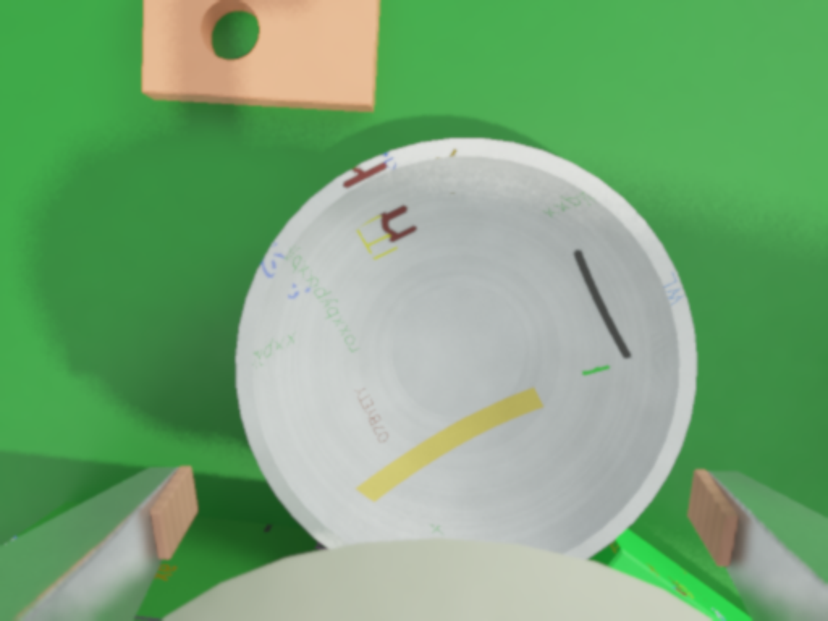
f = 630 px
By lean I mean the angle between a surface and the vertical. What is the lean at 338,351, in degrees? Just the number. 55
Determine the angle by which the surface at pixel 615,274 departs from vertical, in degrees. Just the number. 40
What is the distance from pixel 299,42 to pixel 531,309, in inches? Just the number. 4.3
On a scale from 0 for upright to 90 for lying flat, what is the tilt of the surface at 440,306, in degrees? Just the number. 90
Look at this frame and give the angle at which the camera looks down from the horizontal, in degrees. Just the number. 85
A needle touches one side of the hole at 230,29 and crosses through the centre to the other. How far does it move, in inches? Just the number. 0.7
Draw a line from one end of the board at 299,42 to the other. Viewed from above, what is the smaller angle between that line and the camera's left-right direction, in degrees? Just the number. 4
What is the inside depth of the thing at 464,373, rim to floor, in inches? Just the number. 1.4
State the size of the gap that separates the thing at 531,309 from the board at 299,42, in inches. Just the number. 1.2
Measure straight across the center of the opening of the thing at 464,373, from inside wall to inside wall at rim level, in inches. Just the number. 4.6
